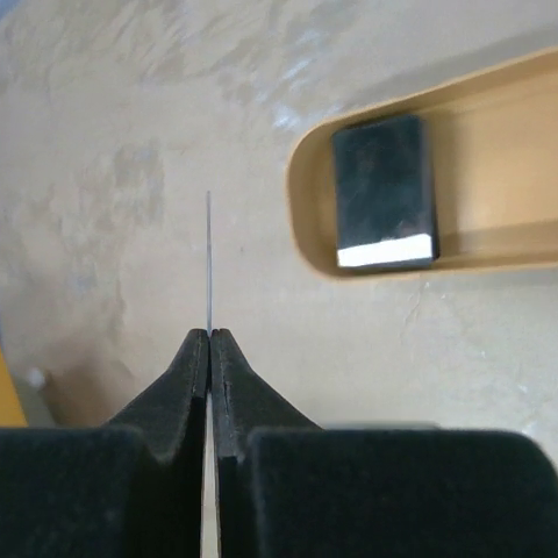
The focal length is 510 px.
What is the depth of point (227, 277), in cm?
43.6
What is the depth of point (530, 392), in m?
0.29
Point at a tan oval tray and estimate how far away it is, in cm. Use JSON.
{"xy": [545, 124], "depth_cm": 26.9}
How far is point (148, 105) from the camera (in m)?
0.47
